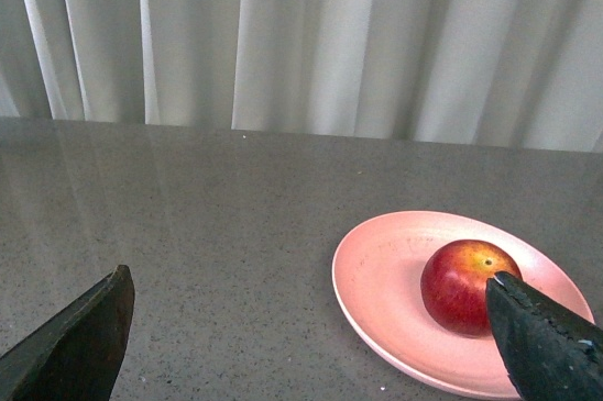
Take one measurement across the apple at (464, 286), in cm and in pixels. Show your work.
True span ~ 8.1 cm
Edge pixels: (442, 325), (491, 243)
Span in pixels = sqrt((491 - 442)**2 + (325 - 243)**2) = 96 px
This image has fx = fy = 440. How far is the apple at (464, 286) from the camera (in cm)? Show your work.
Depth = focal length * true span / span in pixels = 440 * 8.1 / 96 = 37.1 cm
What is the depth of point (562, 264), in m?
0.471
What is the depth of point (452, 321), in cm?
36.3
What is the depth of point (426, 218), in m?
0.497
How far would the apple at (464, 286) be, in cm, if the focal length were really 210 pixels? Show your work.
Depth = focal length * true span / span in pixels = 210 * 8.1 / 96 = 17.7 cm
